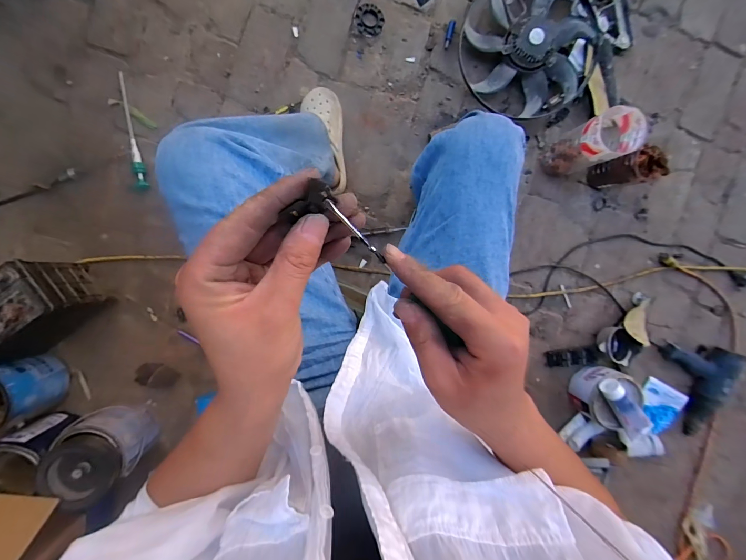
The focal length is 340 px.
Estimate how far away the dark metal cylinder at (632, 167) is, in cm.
87.4
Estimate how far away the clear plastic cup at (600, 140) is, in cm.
82.1
